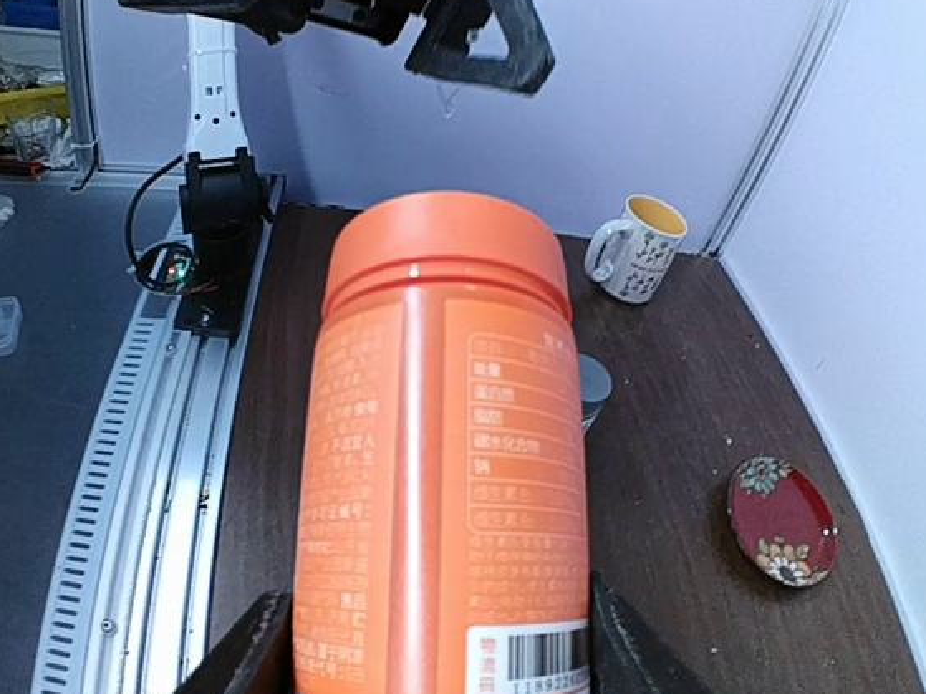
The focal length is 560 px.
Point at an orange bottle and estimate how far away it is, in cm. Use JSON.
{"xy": [444, 568], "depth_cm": 7.1}
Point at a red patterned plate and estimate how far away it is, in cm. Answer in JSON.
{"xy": [782, 524], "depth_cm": 48.4}
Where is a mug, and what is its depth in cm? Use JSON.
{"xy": [631, 250], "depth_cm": 65.5}
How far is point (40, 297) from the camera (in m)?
0.52
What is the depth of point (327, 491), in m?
0.08
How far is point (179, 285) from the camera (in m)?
0.57
